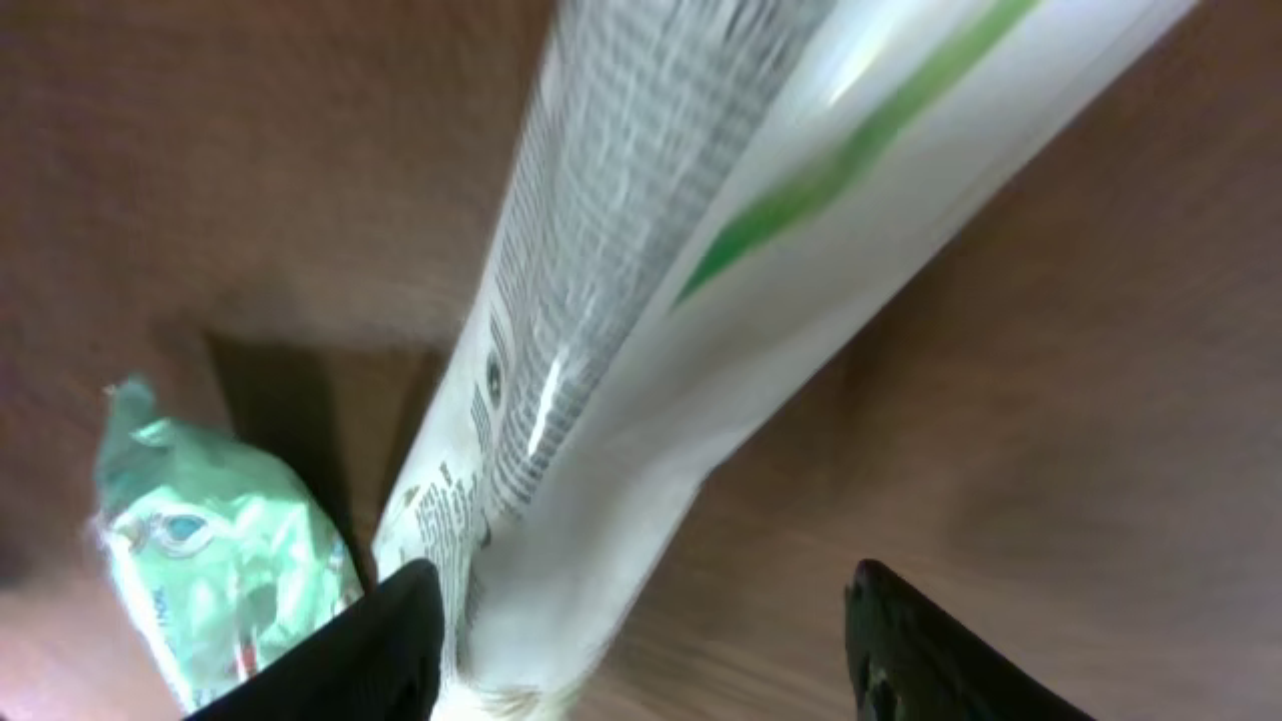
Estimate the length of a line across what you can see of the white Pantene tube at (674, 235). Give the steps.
True size ≈ 6.3 cm
Edge pixels: (530, 108), (820, 364)
Apparent size = √((820 − 530)² + (364 − 108)²) = 387 px
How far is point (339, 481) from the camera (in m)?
0.177
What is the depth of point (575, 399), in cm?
10.0
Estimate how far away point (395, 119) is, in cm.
12.5
